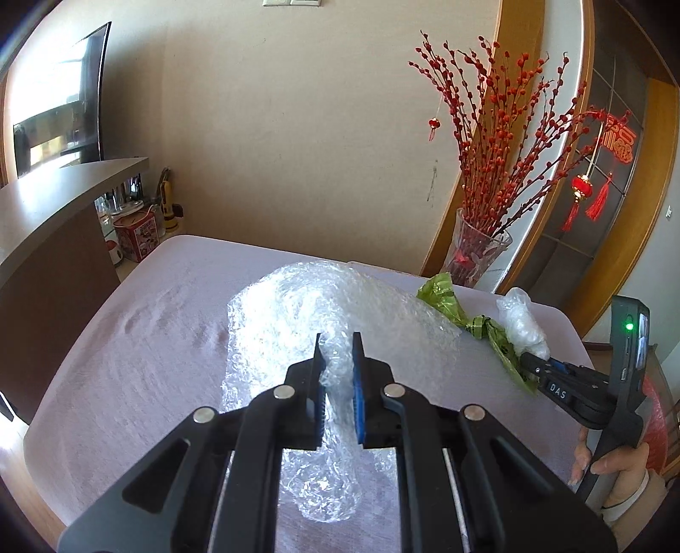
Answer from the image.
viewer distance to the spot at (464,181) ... 42.0cm
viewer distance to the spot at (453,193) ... 74.3cm
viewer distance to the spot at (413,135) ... 65.5cm
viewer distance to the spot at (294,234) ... 89.7cm
